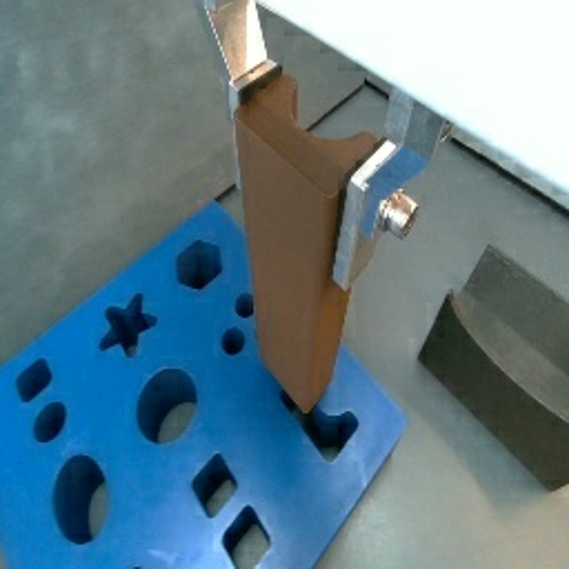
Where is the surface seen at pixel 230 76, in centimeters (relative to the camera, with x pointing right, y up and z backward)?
(-1.8, 6.0, -13.2)

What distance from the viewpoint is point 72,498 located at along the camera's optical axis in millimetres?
235

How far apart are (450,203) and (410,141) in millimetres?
340

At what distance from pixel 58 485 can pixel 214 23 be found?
0.747ft

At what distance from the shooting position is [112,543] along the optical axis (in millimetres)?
203

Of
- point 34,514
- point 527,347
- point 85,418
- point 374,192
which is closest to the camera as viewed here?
point 374,192

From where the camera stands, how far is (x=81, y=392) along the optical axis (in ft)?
0.811

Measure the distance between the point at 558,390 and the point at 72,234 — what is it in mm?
441

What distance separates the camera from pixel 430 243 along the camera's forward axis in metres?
0.369

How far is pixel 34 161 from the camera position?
12.14 inches

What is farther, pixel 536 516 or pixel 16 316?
pixel 16 316

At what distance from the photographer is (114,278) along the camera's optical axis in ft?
0.963

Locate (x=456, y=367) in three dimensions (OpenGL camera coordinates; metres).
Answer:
(0.141, -0.048, -0.273)

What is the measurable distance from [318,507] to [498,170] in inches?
15.09

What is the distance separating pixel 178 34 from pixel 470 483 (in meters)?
0.418

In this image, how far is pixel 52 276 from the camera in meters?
0.322

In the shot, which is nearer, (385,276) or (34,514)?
(34,514)

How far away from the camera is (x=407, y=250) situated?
366 mm

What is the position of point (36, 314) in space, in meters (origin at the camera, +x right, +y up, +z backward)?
(-0.222, -0.019, -0.317)

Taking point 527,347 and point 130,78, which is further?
point 130,78

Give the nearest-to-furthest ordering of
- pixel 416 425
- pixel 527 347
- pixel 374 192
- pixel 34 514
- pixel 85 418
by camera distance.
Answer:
pixel 374 192
pixel 34 514
pixel 85 418
pixel 416 425
pixel 527 347

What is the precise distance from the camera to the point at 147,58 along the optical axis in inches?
14.04

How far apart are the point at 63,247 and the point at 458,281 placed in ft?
1.261
